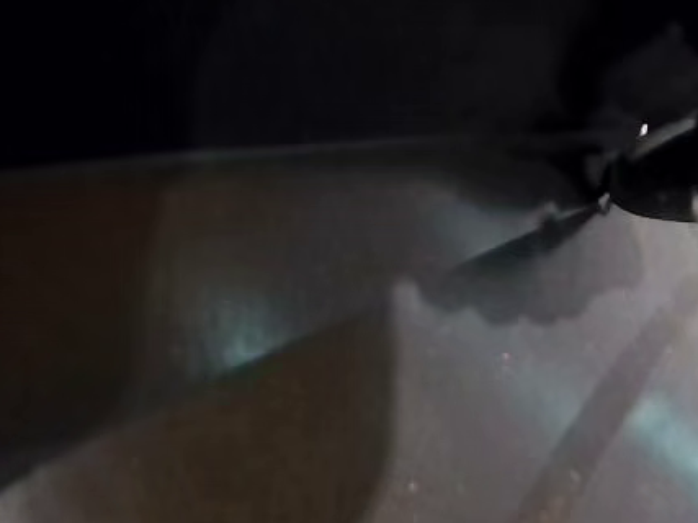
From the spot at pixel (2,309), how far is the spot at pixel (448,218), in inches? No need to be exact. About 2 inches apart.
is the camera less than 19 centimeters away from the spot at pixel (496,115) Yes
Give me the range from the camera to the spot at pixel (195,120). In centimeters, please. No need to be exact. Roughly 5 centimeters.
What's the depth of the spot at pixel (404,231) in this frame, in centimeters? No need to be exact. 7 centimeters, roughly.
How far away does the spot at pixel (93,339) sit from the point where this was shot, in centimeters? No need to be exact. Roughly 5 centimeters.
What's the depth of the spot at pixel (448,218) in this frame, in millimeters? The depth is 70 millimeters.
